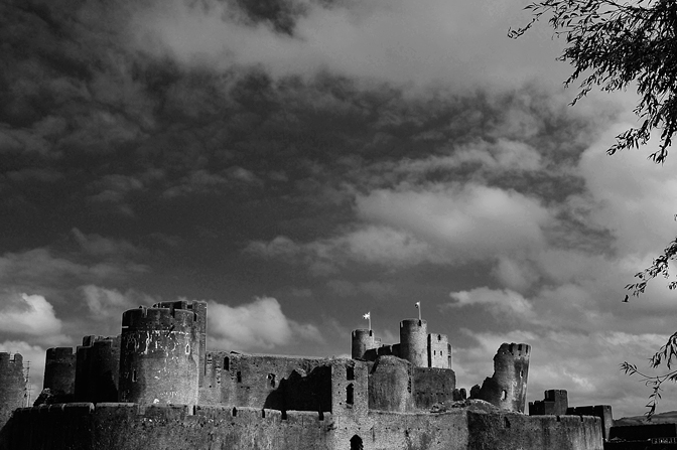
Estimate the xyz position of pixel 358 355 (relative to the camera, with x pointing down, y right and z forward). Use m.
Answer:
(11.69, 1.75, 66.80)

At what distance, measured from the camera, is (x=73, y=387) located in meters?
50.7

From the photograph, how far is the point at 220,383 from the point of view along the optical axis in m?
48.5

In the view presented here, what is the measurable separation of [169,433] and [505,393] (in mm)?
37403

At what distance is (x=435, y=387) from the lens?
57577mm

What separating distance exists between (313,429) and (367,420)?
4.75 metres

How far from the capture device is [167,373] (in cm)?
3887

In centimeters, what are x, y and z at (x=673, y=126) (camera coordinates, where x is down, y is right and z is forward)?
(-130, 442, 986)

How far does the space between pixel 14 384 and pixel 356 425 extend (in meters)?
20.0

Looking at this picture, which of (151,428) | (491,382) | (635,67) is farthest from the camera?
(491,382)

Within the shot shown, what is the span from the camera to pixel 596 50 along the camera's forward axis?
10852 millimetres

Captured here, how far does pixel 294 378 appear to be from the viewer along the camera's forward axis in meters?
49.7

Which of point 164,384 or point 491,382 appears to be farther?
point 491,382

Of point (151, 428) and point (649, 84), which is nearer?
point (649, 84)

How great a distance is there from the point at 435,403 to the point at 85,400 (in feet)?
83.6

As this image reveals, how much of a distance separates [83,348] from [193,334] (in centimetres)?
1106

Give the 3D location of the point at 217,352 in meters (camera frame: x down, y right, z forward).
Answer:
(8.38, -7.91, 49.35)

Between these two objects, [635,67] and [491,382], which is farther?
[491,382]

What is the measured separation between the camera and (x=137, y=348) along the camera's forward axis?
39.0m

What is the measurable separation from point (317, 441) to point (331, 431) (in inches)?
56.4

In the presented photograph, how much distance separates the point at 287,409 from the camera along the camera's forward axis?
49.4 meters

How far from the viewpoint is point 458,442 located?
5103 cm

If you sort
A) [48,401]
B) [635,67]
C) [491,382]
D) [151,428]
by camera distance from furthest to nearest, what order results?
1. [491,382]
2. [48,401]
3. [151,428]
4. [635,67]
